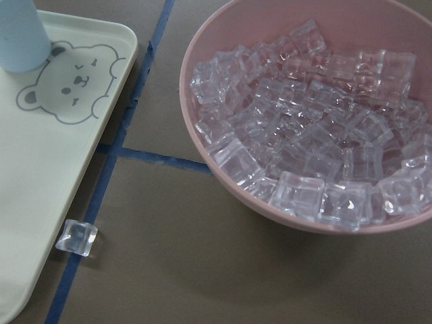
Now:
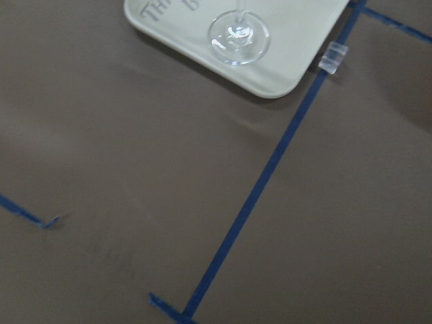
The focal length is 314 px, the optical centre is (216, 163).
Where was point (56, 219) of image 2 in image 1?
out of view
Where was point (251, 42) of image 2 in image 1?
out of view
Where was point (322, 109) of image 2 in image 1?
[78, 316]
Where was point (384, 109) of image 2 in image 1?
[164, 287]
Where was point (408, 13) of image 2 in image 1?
[175, 140]
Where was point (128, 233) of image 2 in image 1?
out of view
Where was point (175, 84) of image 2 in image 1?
out of view
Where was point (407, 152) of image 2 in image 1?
out of view
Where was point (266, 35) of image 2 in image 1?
out of view
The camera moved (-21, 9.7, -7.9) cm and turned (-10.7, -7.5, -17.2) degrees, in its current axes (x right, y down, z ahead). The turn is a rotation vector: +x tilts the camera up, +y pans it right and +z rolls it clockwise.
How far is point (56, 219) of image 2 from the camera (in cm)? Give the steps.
Same point in image 1: out of view, so can't triangulate
Depth by eye ~ 32.3 cm
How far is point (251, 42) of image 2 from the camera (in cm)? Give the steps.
Same point in image 1: out of view, so can't triangulate
Depth by eye ~ 36.0 cm
